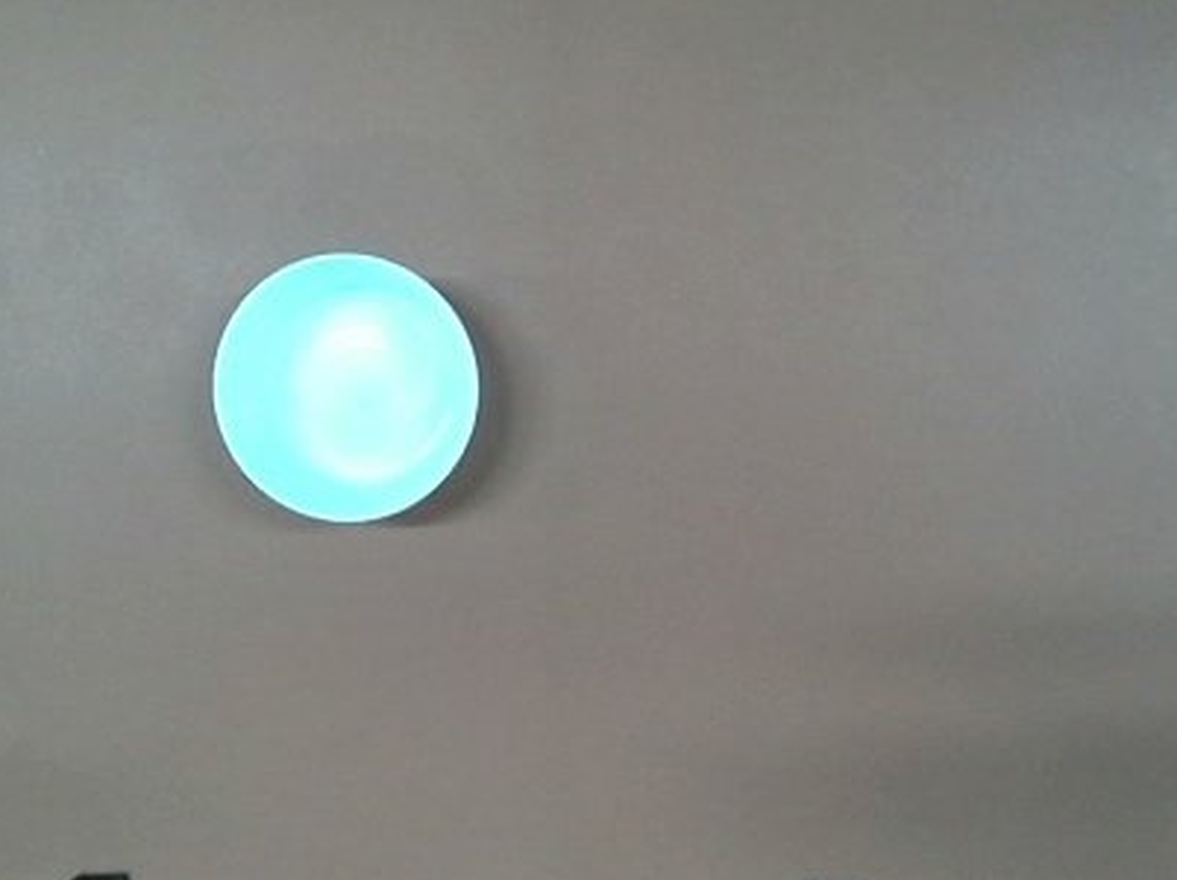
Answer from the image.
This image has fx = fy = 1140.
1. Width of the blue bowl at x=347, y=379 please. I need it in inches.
4.6 in
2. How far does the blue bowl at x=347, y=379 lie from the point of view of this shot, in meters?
0.540 m
